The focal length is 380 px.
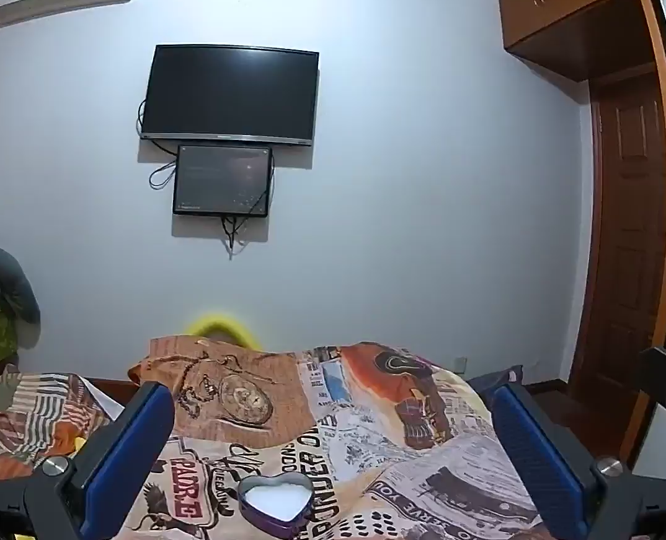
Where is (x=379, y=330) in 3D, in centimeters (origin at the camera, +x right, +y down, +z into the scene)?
(21.8, 28.7, 177.3)

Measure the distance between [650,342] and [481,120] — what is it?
146.5 centimetres

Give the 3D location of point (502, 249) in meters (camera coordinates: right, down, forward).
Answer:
(0.898, -0.113, 1.880)

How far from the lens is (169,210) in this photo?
1.490 metres

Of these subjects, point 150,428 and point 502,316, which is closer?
point 150,428

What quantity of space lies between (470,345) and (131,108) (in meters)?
2.027

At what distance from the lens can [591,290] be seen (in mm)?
1891

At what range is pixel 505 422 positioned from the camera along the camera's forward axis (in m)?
0.097

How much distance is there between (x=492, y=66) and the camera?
5.723ft

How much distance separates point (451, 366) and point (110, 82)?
7.169ft

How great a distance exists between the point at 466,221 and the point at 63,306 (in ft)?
6.466

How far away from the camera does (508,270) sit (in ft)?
6.253

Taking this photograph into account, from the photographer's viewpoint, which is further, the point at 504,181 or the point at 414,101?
the point at 504,181

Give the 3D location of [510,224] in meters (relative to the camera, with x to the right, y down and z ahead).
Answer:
(0.949, -0.247, 1.875)

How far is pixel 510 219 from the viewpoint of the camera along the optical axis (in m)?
1.871

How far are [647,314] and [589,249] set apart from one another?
0.599 m

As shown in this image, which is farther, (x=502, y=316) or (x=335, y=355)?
(x=502, y=316)

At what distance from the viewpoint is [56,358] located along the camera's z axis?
4.669 ft

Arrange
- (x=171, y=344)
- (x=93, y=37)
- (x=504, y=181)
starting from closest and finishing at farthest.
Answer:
(x=171, y=344), (x=93, y=37), (x=504, y=181)

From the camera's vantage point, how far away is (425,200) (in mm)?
1742

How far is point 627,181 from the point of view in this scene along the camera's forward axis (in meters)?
1.613

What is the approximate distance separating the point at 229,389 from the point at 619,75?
247.5 cm

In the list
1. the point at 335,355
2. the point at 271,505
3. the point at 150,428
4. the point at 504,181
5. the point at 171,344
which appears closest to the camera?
the point at 150,428
